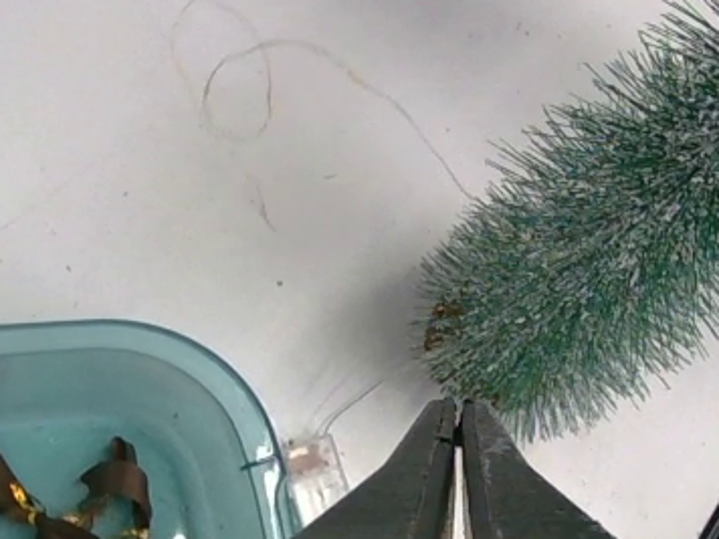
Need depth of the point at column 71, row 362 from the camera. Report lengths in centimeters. 38.3 cm
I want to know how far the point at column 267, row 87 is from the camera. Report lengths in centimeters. 53.9 cm
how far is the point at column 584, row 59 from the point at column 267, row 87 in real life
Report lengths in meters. 0.260 m
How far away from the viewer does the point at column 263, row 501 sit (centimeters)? 37.1 cm
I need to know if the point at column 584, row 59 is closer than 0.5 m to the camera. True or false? false
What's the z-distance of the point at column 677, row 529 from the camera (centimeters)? 51.3 cm
